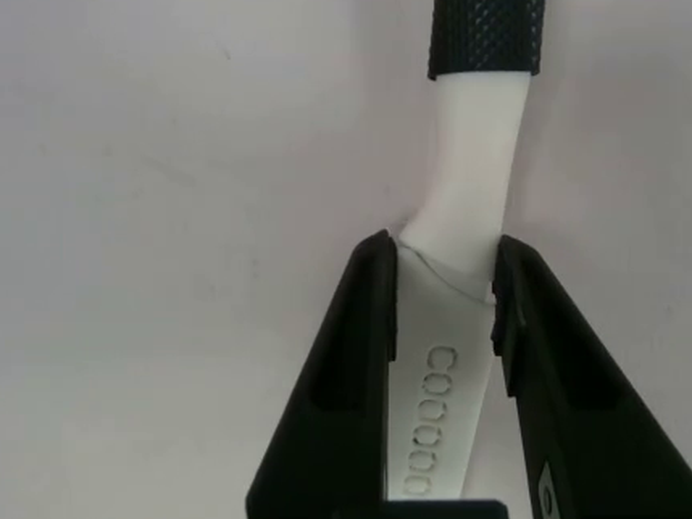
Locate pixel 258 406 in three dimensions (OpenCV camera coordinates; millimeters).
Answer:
(-28, 49, 176)

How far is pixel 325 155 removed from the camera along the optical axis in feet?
0.520

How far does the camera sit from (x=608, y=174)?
15.5cm

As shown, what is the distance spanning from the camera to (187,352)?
0.173 metres

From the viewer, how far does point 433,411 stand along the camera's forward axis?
147mm

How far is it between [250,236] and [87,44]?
6.9 centimetres

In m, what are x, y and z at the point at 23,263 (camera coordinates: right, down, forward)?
(-0.096, 0.001, 0.170)

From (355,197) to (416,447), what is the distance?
0.076 meters

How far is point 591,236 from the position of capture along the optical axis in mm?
159

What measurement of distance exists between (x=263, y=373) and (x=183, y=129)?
0.258 feet

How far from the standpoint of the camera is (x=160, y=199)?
0.163m

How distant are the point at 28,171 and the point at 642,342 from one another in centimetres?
19.9

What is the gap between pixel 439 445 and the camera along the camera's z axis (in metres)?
0.149

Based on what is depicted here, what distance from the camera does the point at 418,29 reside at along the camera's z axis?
14.9 cm
